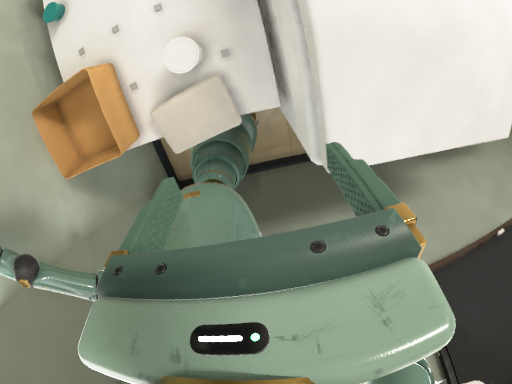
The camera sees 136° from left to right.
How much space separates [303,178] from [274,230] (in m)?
0.497

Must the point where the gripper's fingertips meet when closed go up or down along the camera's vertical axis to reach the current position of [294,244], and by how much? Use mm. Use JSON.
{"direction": "down", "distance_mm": 30}

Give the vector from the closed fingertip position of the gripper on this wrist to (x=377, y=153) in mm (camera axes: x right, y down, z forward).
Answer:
(291, -76, 297)

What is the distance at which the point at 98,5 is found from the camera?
380 millimetres

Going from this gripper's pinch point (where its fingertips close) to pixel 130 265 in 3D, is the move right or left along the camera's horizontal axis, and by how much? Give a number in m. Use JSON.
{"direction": "left", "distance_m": 0.042}

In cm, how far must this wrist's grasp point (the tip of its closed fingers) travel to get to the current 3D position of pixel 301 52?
37.0

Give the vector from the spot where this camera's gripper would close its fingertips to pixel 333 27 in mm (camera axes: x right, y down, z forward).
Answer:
(144, -281, 140)

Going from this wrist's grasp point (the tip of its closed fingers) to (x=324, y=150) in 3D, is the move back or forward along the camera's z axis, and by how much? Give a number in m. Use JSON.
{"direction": "forward", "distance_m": 0.307}

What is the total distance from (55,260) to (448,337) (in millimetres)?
947

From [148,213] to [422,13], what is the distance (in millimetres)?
585

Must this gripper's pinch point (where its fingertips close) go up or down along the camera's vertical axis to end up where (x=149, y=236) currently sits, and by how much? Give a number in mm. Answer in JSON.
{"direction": "down", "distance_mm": 39}

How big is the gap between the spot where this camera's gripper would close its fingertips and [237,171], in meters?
0.875

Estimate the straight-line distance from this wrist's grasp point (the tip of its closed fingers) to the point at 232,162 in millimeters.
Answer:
855

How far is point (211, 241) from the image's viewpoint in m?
0.528

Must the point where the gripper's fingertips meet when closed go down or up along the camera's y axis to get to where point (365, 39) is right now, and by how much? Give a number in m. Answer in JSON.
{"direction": "up", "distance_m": 0.274}

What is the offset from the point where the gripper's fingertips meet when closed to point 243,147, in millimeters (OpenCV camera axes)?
(-61, -217, 958)

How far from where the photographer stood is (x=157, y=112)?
1.985 feet

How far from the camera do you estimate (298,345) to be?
0.037 meters

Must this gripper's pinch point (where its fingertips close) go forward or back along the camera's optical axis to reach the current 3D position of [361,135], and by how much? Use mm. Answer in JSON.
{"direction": "forward", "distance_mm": 270}

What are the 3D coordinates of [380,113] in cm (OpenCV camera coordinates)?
(26.8, -16.9, 39.2)
